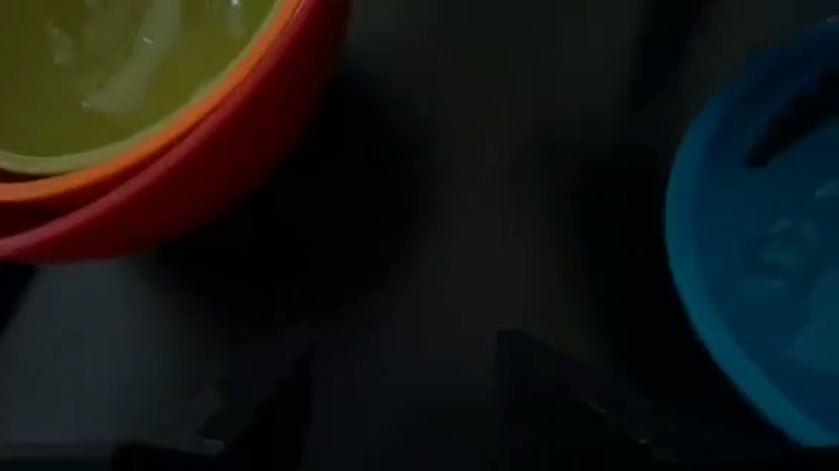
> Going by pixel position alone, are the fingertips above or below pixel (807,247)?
In the 2D image, the fingertips are below pixel (807,247).
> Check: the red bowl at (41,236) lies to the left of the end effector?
Yes.
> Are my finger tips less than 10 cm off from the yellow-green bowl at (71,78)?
No.
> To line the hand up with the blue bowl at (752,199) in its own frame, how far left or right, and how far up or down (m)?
The gripper should go 0.121 m to the right and 0.023 m up.
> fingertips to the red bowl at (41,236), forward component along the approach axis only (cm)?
The red bowl at (41,236) is 4.7 cm ahead.
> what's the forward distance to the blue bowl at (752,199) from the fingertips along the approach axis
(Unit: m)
Around 0.065 m forward.
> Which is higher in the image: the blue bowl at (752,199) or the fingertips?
The blue bowl at (752,199) is higher in the image.
